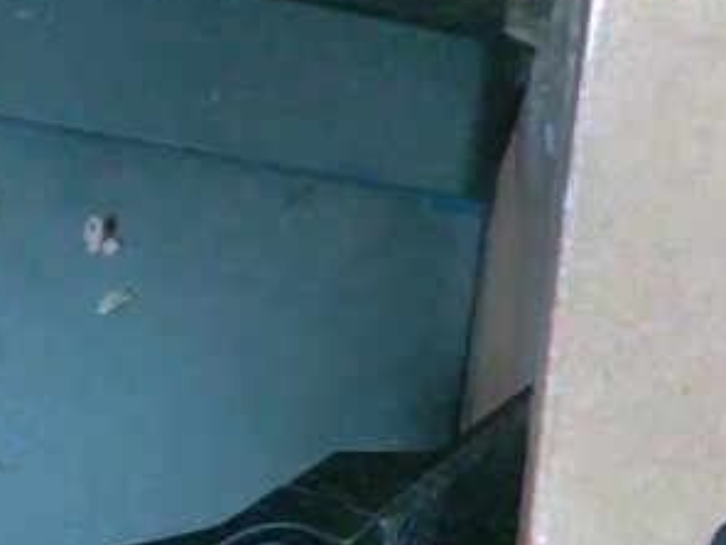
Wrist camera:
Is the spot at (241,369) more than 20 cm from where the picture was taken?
yes
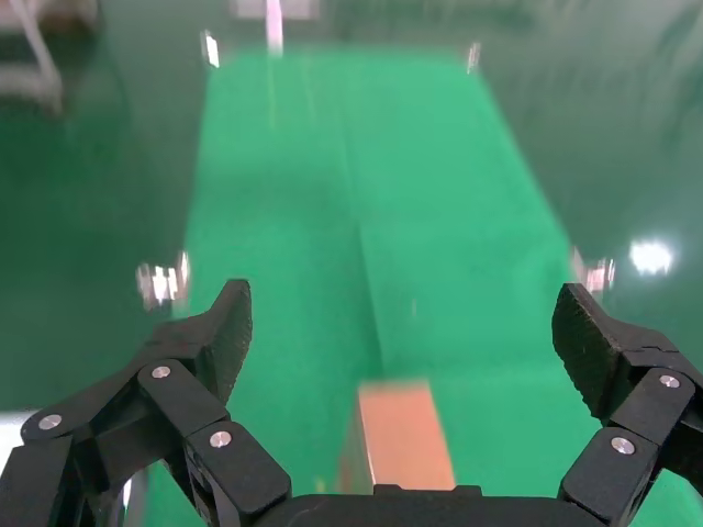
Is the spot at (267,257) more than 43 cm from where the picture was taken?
yes
